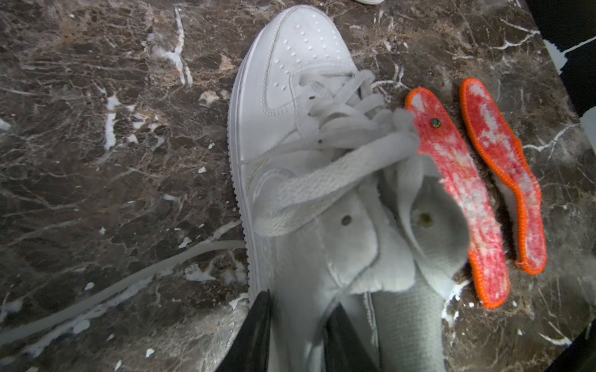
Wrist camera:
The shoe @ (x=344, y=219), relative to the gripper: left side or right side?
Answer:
Hmm, right.
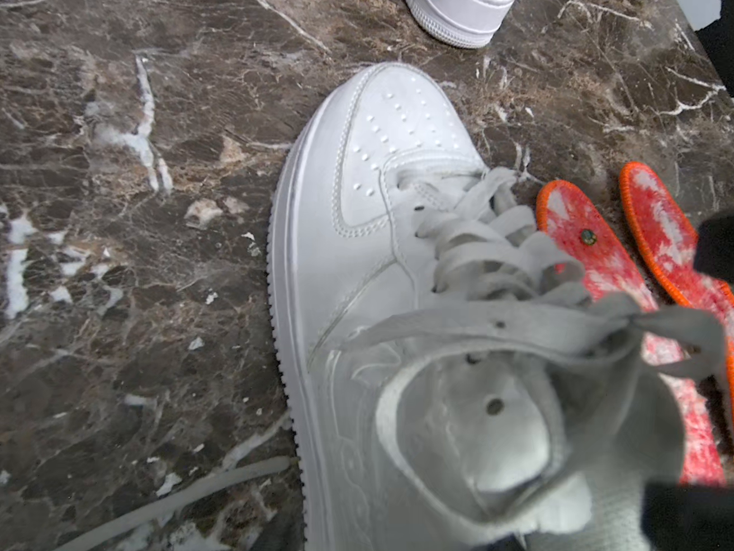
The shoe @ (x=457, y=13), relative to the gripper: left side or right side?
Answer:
Hmm, right.
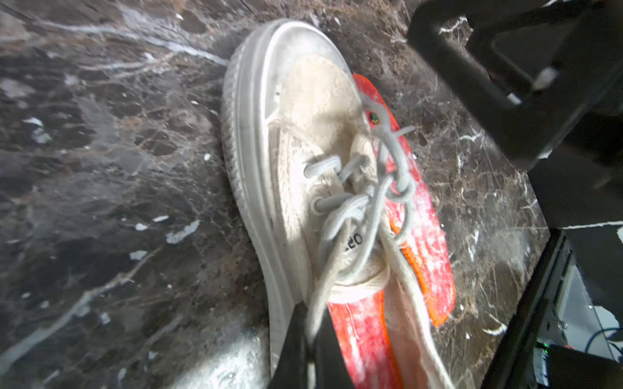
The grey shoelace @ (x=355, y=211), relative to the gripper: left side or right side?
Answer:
Hmm, right.
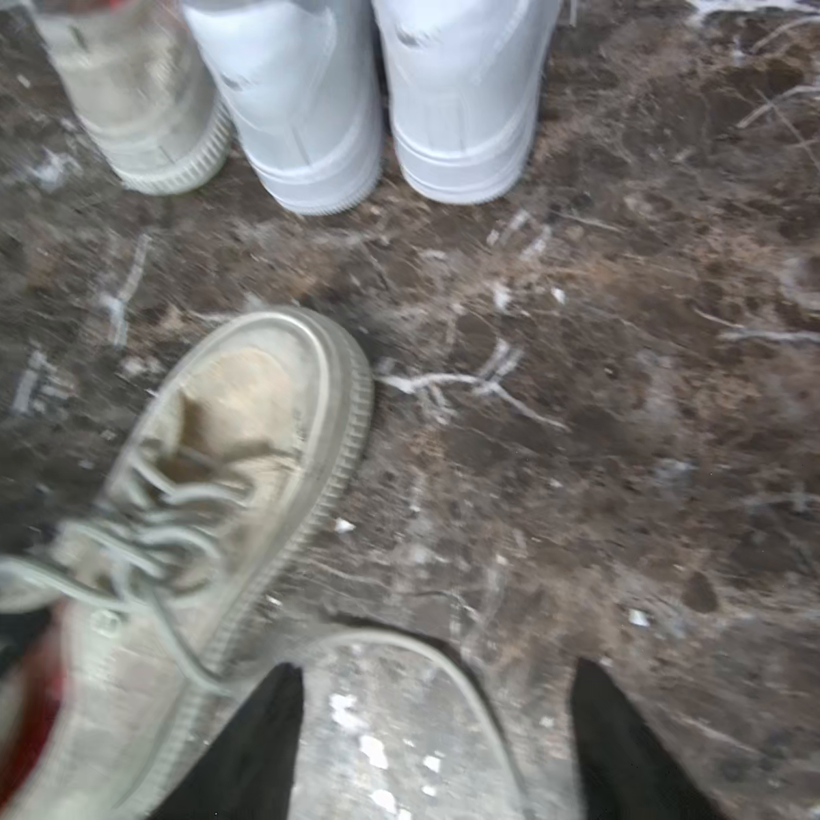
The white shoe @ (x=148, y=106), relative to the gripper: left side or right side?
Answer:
Hmm, left.
